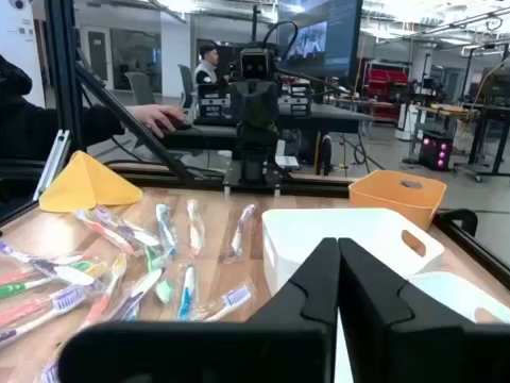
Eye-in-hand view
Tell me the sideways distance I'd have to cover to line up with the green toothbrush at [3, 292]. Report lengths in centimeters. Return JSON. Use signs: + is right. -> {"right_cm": -32.8}
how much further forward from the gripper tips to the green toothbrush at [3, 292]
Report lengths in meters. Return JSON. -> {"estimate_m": 0.204}
